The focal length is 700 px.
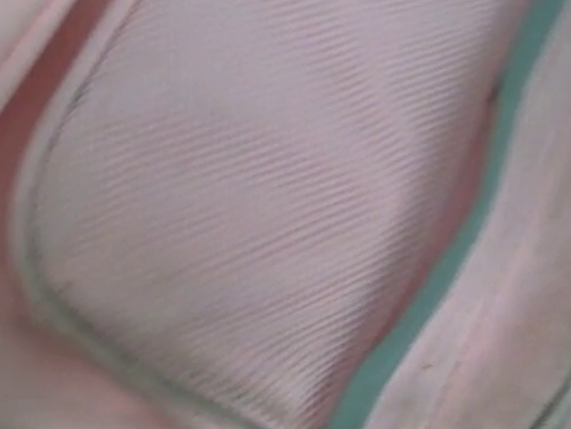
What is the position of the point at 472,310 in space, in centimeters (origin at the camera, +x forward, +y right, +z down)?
(18.8, 5.1, 2.6)

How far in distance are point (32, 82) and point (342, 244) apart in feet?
0.265

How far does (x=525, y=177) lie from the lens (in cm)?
20.2

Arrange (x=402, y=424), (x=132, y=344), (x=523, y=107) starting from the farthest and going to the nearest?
(x=523, y=107) → (x=402, y=424) → (x=132, y=344)

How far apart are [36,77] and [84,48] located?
12 millimetres

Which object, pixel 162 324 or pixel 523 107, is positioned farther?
pixel 523 107

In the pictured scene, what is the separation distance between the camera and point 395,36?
0.195 m

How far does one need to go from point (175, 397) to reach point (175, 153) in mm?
55

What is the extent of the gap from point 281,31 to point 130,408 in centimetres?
9.8

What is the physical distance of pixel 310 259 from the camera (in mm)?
172

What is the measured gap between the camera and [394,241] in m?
0.183

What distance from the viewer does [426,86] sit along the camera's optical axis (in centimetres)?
19.7

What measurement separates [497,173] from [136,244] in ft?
0.345

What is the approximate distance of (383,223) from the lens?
0.598ft

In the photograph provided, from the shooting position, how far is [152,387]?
0.483 ft

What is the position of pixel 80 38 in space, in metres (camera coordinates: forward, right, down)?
(0.158, -0.045, -0.038)

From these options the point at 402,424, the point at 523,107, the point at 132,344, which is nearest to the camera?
the point at 132,344

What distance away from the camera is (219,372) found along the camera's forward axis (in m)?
0.155

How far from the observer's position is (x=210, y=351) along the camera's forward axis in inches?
6.11

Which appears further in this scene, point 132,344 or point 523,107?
point 523,107

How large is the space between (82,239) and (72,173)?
0.014 meters

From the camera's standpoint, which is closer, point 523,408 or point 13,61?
point 13,61

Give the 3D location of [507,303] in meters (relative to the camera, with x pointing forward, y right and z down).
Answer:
(0.195, 0.064, 0.025)
